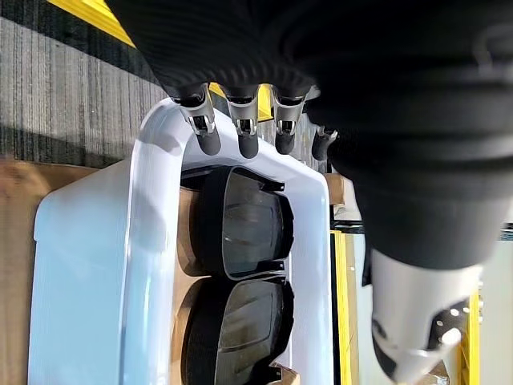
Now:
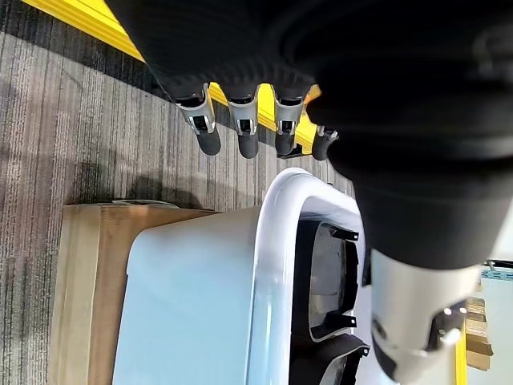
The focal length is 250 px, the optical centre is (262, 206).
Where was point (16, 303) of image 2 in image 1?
out of view
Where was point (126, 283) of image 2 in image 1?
[35, 250]
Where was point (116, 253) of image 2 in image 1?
[18, 217]
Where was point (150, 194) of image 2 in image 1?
[70, 160]
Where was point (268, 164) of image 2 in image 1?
hidden
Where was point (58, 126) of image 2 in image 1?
out of view
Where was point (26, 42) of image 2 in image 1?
out of view
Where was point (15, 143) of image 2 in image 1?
out of view
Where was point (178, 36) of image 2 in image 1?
on the gripper
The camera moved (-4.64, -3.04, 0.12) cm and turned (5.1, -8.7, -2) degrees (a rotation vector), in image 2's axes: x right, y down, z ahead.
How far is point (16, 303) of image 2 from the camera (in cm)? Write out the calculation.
In image 1: out of view, so can't triangulate
Estimated depth: about 38.5 cm
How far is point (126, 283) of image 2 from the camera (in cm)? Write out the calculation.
In image 1: (35, 250)
Lens distortion: small
With the camera's turn undone = (35, 250) rotated by (-5.1, 8.7, 2) degrees = (92, 260)
Disparity in x = 92 - 126 = -34 px
Pixels from centre = 92 - 262 = -170 px
Depth = (focal length * move right - pixels from centre * move ahead) / disparity = (250 * (-4.64) - (-170) * 0.12) / (-34) = (-1160 - (-20.4)) / (-34) = -1139.6 / (-34) = 33.5 cm
